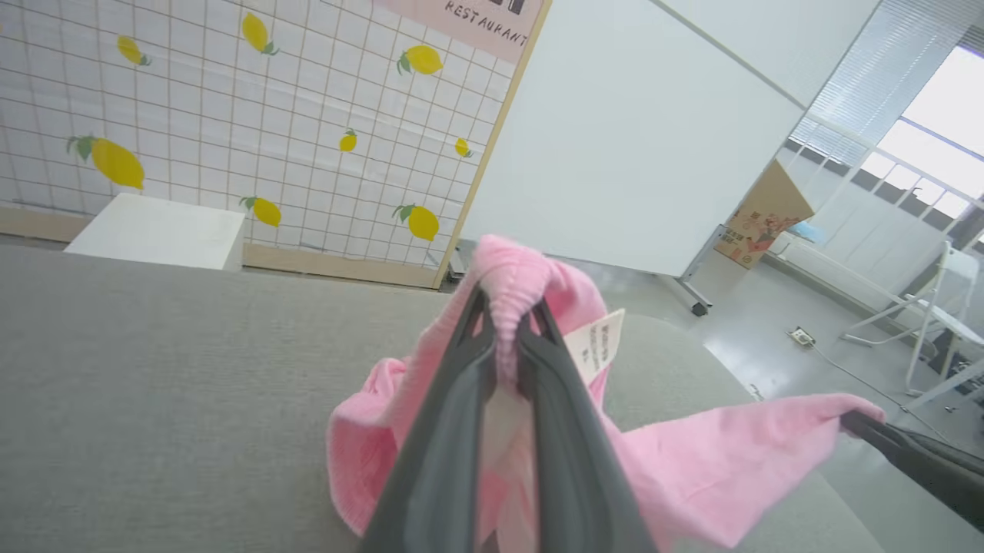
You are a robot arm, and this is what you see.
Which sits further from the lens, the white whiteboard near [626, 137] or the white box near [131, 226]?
white whiteboard
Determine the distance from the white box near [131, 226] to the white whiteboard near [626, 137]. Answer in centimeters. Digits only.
118.0
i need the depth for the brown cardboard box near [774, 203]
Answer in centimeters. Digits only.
224.3
